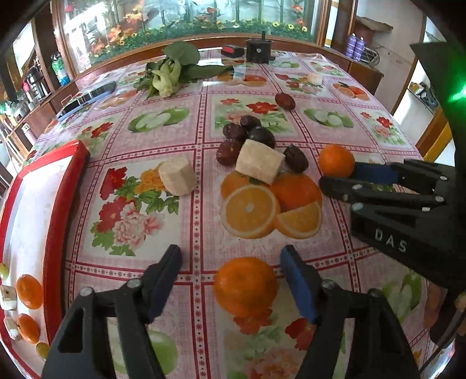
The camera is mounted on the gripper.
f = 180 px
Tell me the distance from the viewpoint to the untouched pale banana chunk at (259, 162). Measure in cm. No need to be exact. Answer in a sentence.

From where the picture was taken, the untouched pale banana chunk at (259, 162) is about 13 cm away.

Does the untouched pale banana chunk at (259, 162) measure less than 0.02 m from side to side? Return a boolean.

False

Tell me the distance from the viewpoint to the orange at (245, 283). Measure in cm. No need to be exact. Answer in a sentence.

Seen from the camera, the orange at (245, 283) lies at a depth of 9 cm.

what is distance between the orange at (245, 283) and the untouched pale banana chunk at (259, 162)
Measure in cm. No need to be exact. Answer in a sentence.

The 3D distance between the orange at (245, 283) and the untouched pale banana chunk at (259, 162) comes to 9 cm.

